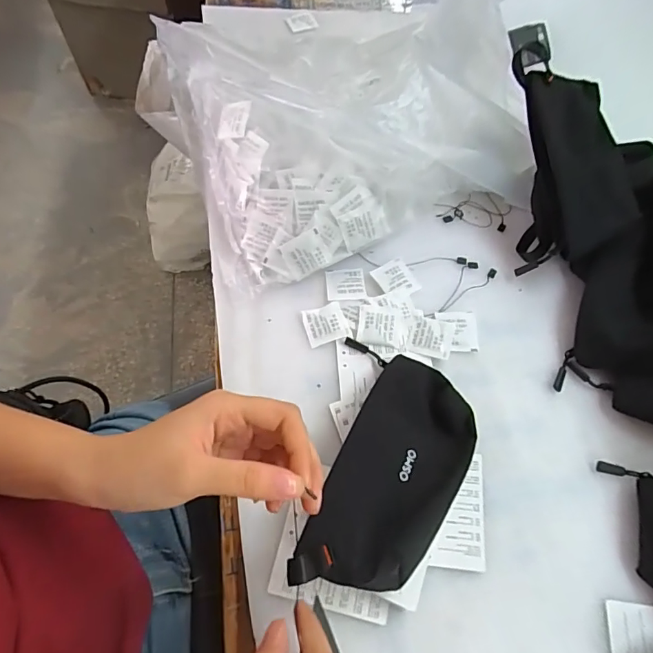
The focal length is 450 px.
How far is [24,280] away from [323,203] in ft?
4.148

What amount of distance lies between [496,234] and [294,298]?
248 mm

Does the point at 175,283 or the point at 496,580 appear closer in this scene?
the point at 496,580

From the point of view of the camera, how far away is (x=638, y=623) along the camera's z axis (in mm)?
347

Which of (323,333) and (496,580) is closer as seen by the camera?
(496,580)

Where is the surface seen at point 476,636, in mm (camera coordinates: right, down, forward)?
(111, 230, 338)

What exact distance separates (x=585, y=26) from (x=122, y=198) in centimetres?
133.6

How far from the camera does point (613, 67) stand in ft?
2.212

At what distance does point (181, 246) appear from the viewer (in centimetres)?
131.2

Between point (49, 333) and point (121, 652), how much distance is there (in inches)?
47.33

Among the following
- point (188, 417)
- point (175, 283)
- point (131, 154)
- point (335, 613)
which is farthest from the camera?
point (131, 154)

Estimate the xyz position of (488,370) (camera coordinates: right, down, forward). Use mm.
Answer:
(157, 43, 438)

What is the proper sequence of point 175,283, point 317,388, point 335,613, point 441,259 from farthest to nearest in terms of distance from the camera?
point 175,283 > point 441,259 > point 317,388 > point 335,613

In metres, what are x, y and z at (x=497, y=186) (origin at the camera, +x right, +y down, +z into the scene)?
(0.193, -0.158, 0.512)

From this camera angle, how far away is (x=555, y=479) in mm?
396

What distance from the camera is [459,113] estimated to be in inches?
18.04

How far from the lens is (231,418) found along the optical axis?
0.256 meters

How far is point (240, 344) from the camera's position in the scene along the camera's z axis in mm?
431

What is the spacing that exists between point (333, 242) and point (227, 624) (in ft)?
1.112

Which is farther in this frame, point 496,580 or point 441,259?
point 441,259

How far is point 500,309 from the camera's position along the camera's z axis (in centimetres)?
46.9

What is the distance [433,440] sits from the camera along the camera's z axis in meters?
0.369

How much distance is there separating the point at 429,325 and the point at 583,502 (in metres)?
0.202
